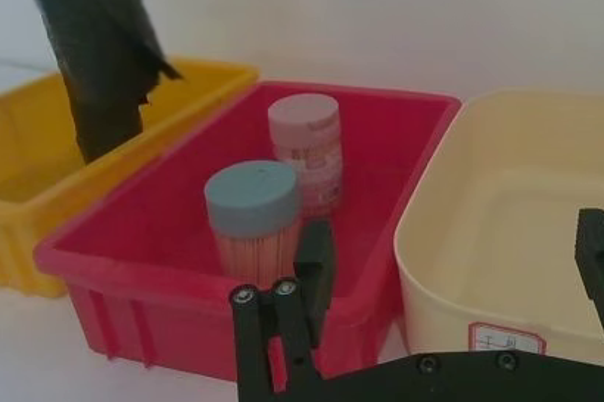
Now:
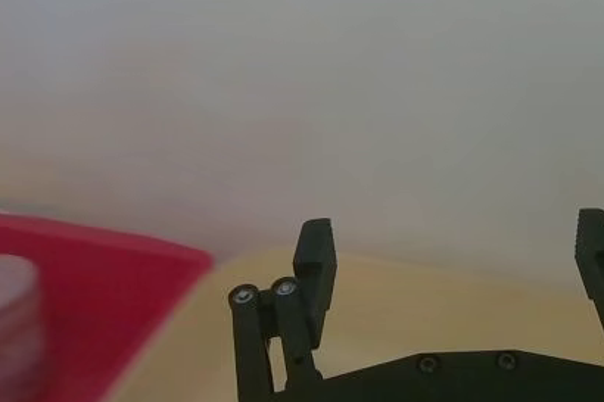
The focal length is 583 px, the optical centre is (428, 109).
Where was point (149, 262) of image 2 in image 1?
[405, 108]
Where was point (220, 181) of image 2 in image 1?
[439, 58]
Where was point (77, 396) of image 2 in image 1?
[366, 207]
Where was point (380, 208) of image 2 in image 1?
[585, 61]
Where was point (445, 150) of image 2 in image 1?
out of view
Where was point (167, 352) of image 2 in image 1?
[450, 149]
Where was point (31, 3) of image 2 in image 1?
out of view
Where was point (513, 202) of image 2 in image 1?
out of view
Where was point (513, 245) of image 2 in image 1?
out of view
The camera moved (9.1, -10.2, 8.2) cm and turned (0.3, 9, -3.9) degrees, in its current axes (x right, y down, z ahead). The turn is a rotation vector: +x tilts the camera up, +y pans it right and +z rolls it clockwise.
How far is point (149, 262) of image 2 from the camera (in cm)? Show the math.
In image 1: (405, 108)
Lens distortion: small
Without the rotation = (405, 108) rotated by (-0.3, -9, 3.9) degrees = (312, 106)
Disparity in x = 312 - 149 = 163 px
Pixels from centre = 312 - 428 = -116 px
Depth = (focal length × move right - pixels from centre × move ahead) / disparity = (583 × 9.1 - (-116) × 8.2) / 163 = (5305.3 - (-951.2)) / 163 = 6256.5 / 163 = 38.4 cm
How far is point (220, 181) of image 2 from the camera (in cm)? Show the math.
In image 1: (439, 58)
Lens distortion: small
Without the rotation = (439, 58) rotated by (-0.3, -9, 3.9) degrees = (350, 58)
Disparity in x = 350 - 220 = 130 px
Pixels from centre = 350 - 428 = -78 px
Depth = (focal length × move right - pixels from centre × move ahead) / disparity = (583 × 9.1 - (-78) × 8.2) / 130 = (5305.3 - (-639.6)) / 130 = 5944.9 / 130 = 45.7 cm
